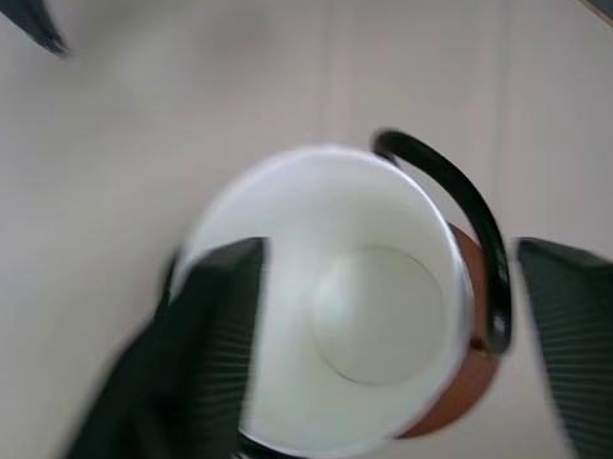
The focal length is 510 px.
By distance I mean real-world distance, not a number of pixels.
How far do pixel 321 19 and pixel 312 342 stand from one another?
18.0cm

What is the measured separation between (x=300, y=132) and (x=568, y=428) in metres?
0.215

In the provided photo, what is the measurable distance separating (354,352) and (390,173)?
0.088 metres

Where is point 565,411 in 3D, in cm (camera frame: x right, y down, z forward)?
(4.2, 3.0, 8.0)

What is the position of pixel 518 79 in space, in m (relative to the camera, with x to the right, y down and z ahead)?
(0.106, -0.076, 0.247)

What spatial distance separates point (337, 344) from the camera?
0.202m

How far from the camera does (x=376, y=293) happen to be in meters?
0.200

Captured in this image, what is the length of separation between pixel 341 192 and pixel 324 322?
6.9cm

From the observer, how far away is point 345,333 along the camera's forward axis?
0.202 m

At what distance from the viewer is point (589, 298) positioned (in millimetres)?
74

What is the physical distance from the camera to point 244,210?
157mm

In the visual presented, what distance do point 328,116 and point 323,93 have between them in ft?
0.046

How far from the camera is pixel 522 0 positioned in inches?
9.99

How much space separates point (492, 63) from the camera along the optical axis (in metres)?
0.252

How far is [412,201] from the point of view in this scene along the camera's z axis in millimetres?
145

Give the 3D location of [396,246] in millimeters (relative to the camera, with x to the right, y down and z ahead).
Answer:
(34, 7, 192)

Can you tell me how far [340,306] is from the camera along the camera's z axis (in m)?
0.205
